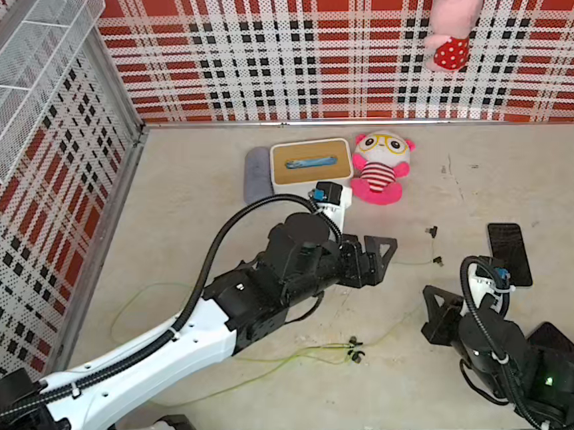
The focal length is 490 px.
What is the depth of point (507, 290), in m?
0.68
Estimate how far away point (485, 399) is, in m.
0.66
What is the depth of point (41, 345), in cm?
90.7
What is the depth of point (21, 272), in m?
0.85
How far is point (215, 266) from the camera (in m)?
0.60
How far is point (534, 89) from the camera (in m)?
1.21
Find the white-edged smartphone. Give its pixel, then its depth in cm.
(501, 235), 99.4 cm
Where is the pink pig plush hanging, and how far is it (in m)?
(455, 7), 0.927 m
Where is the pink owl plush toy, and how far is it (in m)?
(382, 158), 1.084 m
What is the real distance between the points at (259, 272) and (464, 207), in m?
0.61
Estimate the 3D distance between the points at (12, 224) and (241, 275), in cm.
50.2
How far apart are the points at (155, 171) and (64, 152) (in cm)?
20.9
